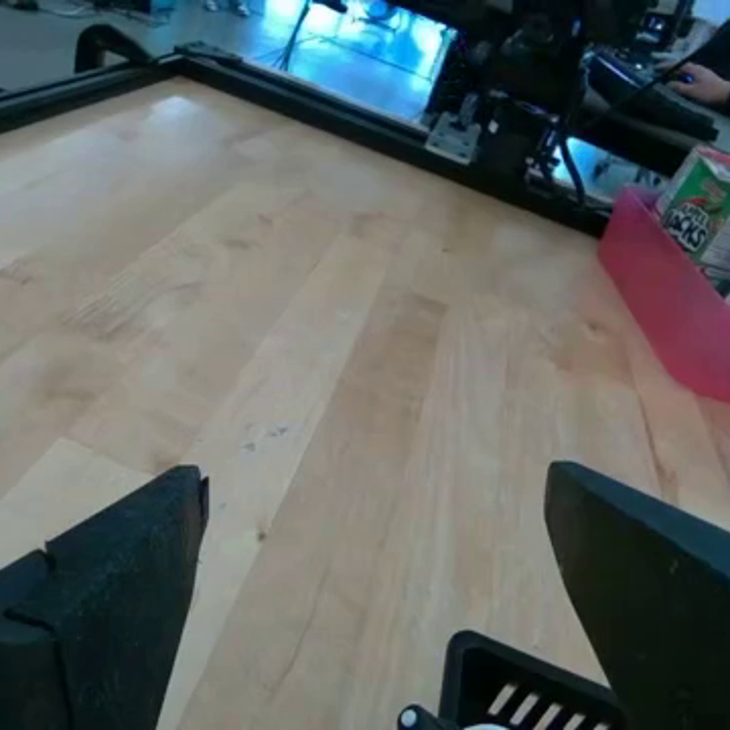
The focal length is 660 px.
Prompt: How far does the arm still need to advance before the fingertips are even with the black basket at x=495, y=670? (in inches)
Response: ~2.3 inches

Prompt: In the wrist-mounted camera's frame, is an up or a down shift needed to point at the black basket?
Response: down

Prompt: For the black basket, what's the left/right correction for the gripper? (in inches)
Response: right 1.8 inches

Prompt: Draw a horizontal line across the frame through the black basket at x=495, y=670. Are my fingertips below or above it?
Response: above

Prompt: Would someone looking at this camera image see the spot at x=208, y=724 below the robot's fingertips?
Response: yes

